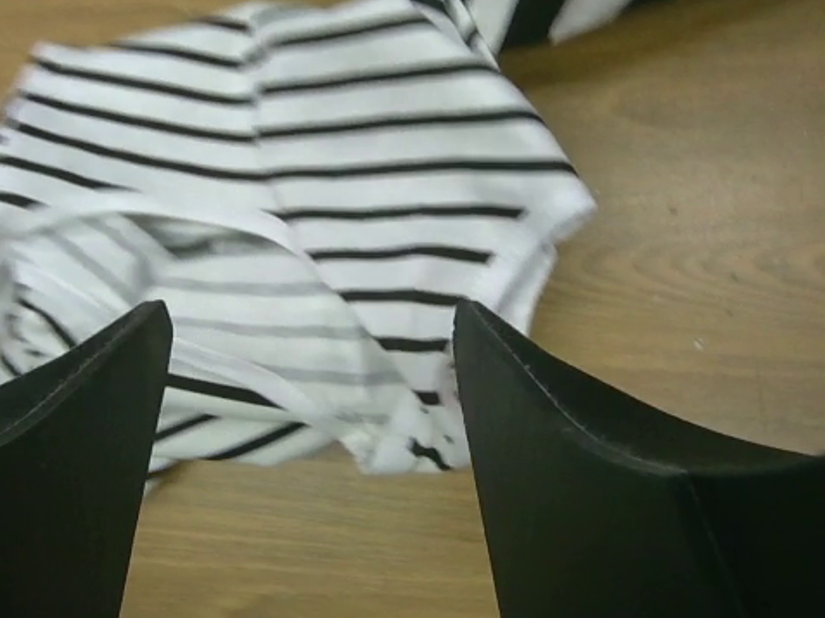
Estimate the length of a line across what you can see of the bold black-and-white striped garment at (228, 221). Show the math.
Physical size ≈ 20.7 cm
Opposite edges: (227, 12), (230, 457)
Size in the image = √((230 - 227)² + (457 - 12)²) = 445 px
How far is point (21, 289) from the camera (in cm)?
31.1
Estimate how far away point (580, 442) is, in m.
0.07
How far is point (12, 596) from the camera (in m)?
0.08
